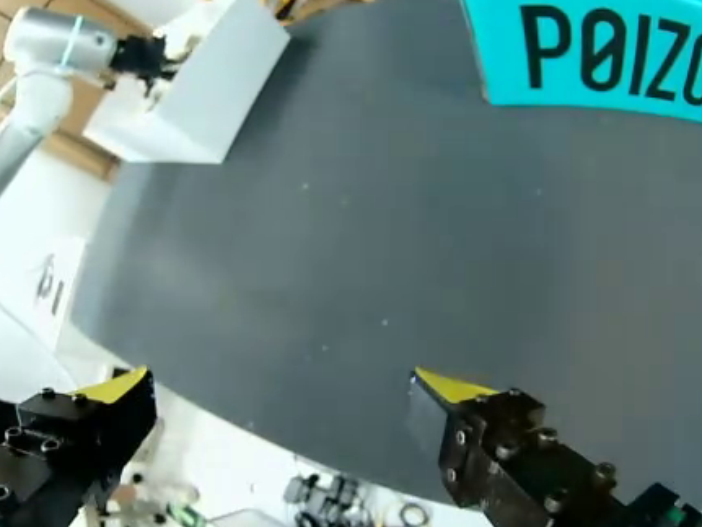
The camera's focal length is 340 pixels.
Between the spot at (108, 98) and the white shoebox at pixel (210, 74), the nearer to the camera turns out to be the white shoebox at pixel (210, 74).
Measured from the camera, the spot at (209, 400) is 35.7 cm away.
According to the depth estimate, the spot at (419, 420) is 10.4 cm from the camera.
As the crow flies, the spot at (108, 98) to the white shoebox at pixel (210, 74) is 37.3 cm.
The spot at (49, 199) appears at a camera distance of 105.0 cm.
